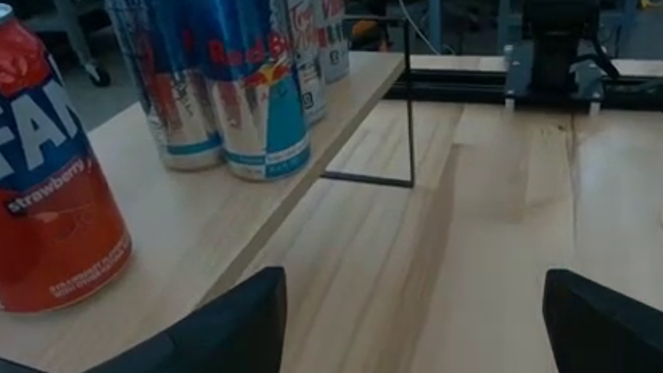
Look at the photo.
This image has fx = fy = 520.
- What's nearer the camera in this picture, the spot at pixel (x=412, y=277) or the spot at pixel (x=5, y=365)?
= spot at pixel (x=5, y=365)
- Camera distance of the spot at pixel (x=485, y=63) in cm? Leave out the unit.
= 83.3
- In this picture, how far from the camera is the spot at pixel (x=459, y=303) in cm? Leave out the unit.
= 41.1
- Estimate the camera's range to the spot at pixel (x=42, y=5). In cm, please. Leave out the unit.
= 381.8
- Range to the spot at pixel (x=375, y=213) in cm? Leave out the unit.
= 53.2
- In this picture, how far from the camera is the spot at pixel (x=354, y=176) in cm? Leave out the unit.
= 59.6
